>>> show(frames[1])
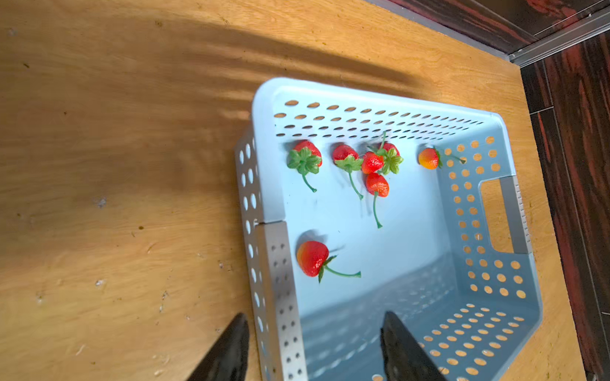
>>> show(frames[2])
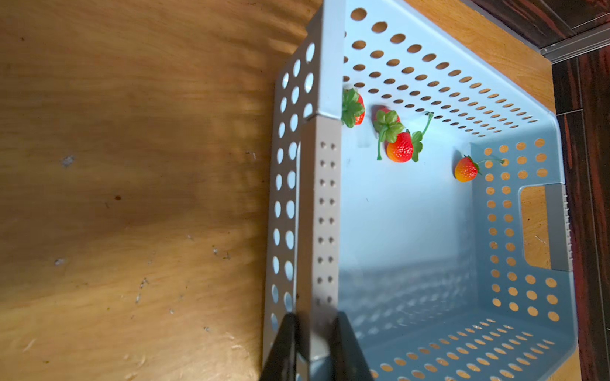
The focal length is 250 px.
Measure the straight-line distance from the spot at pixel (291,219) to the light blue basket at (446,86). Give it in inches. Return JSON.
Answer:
{"answer_in": 6.3}
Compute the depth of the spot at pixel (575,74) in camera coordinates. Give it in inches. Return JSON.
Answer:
{"answer_in": 22.0}
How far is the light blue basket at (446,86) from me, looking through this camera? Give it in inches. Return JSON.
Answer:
{"answer_in": 7.5}
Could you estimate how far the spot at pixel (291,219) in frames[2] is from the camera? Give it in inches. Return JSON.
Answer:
{"answer_in": 5.0}
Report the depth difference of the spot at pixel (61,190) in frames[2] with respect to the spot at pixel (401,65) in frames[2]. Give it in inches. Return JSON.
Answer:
{"answer_in": -2.1}
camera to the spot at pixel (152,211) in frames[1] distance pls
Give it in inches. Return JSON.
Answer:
{"answer_in": 6.2}
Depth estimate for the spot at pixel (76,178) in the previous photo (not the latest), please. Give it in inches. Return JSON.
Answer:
{"answer_in": 5.5}
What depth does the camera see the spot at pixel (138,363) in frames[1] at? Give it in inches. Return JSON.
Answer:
{"answer_in": 5.8}
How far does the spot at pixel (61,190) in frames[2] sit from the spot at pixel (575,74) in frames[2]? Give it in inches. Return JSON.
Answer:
{"answer_in": 35.1}
